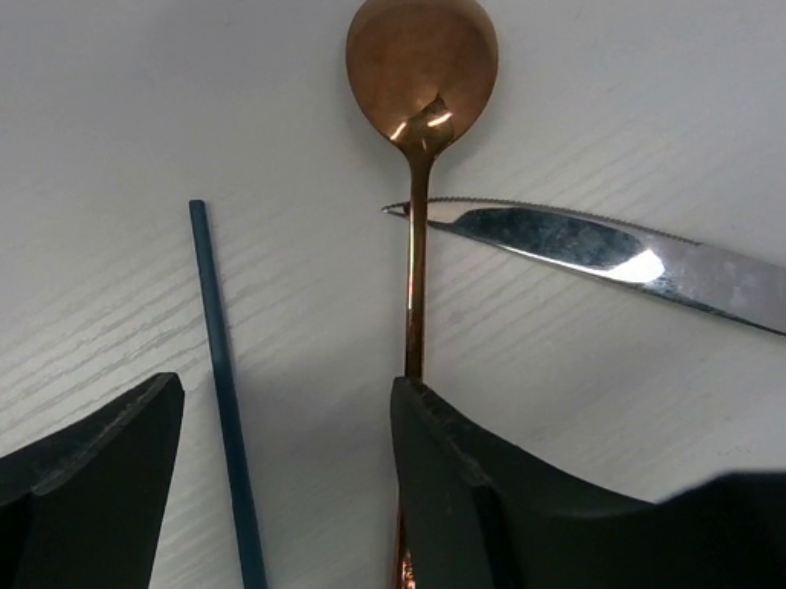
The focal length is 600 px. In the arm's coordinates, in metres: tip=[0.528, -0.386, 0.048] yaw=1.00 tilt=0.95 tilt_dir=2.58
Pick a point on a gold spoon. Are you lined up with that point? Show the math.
Gold spoon: pixel (421, 43)
Going straight down, the gripper lands at: (286, 386)
Gap right in the picture ~ 0.035 m
Gap up in the picture ~ 0.086 m
Picture right, in the arm's axes = (cos(yaw), sin(yaw)) = (cos(1.00), sin(1.00)) = (0.540, 0.841)
Picture up, in the arm's axes = (-sin(yaw), cos(yaw)) = (-0.841, 0.540)
Move = gap right * picture right + gap up * picture up = 0.035 * (0.540, 0.841) + 0.086 * (-0.841, 0.540) = (-0.053, 0.076) m
Target = tip + move = (0.528, -0.386) + (-0.053, 0.076) = (0.475, -0.310) m
Length of the move = sqrt((-0.053)**2 + 0.076**2) = 0.093 m
Lined up (within 0.02 m)? 0.093 >= 0.02, so no
